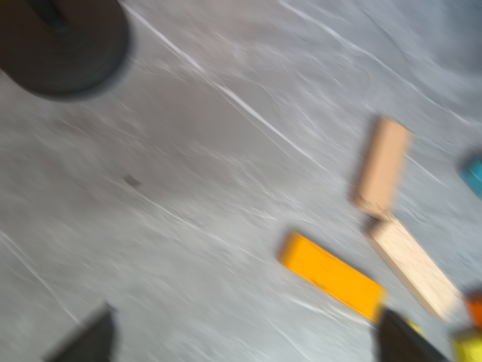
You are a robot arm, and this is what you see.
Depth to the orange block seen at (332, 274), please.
221 millimeters

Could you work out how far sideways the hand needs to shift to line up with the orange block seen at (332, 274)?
70 millimeters right

